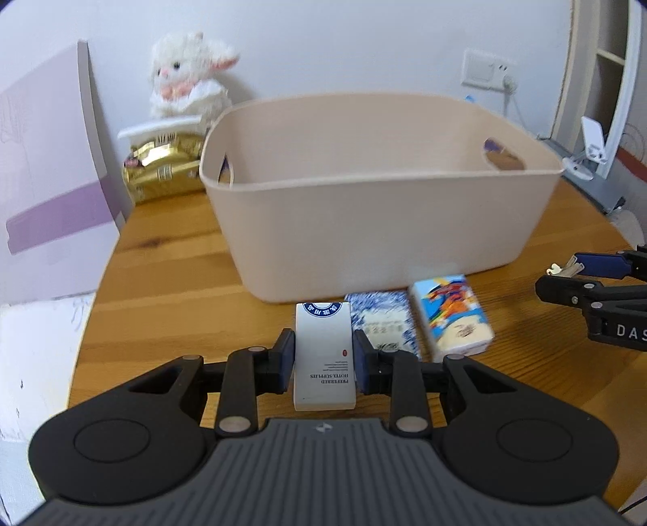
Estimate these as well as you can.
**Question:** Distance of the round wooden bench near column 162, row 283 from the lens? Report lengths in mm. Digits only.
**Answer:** 269

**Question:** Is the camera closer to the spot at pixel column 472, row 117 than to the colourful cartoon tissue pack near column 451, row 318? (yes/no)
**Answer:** no

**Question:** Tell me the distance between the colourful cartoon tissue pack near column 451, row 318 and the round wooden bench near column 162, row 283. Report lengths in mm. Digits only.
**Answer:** 263

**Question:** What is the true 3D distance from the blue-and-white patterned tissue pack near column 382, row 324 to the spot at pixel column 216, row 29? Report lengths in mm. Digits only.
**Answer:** 560

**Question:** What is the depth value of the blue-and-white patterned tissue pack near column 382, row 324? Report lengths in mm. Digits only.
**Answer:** 206

